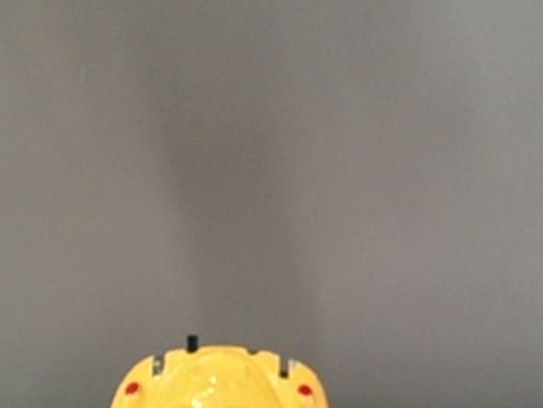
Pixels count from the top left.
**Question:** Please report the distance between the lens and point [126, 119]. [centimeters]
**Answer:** 32.6

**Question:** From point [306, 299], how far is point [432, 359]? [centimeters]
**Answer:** 5.5

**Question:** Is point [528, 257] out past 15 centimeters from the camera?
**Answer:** Yep

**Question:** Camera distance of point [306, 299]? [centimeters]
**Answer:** 30.8

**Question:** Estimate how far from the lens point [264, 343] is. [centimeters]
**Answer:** 31.6

